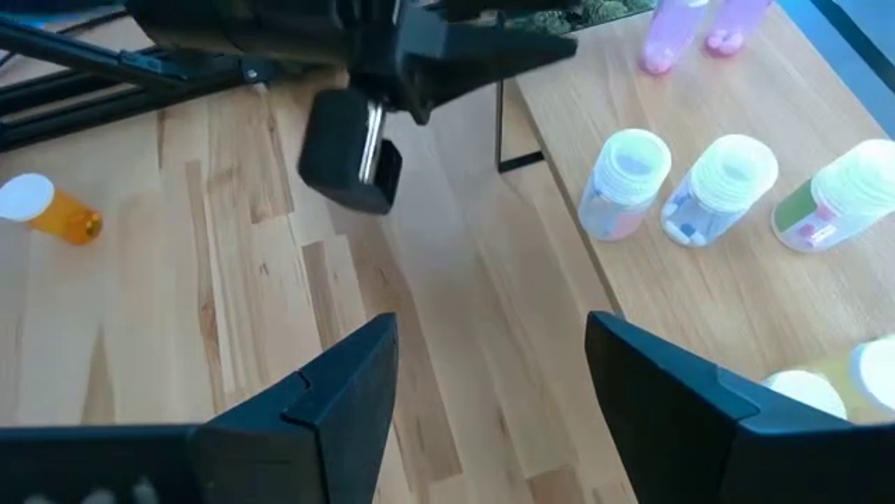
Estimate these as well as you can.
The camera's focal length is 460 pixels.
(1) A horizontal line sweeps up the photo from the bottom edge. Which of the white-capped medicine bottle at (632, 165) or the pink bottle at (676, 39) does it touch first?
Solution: The white-capped medicine bottle
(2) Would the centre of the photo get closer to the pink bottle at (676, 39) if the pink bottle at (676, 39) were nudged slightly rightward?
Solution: No
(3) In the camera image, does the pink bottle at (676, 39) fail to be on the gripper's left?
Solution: Yes
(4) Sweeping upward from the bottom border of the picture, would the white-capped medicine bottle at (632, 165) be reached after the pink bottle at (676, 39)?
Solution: No
